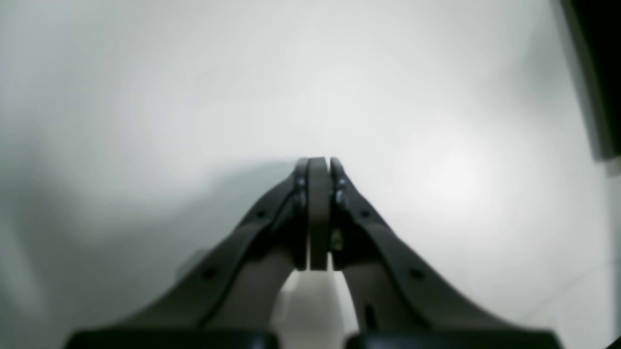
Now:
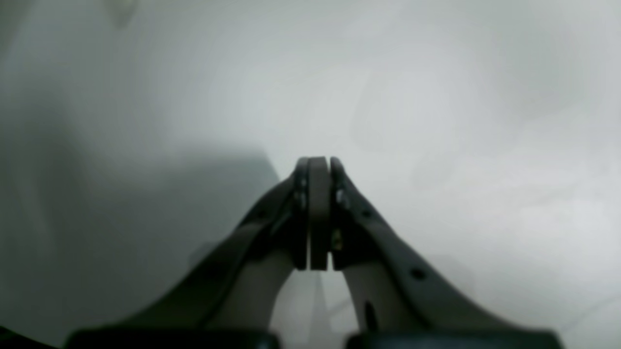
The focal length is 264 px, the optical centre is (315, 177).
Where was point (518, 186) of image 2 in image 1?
hidden
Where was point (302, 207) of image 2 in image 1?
on the gripper
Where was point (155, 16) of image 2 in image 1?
out of view
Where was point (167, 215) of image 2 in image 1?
out of view
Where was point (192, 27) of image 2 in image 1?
out of view
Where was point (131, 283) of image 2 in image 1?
out of view
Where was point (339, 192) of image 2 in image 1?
on the gripper
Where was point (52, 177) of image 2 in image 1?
out of view
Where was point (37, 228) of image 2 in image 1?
out of view
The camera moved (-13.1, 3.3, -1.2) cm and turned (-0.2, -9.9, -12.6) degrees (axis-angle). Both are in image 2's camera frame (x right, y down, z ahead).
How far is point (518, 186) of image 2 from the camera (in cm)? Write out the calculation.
In image 1: hidden, so can't triangulate
Estimated depth ≈ 12.9 cm
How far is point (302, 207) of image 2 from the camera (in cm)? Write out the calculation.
In image 1: it moves with the camera, so can't triangulate
Estimated depth ≈ 9.4 cm
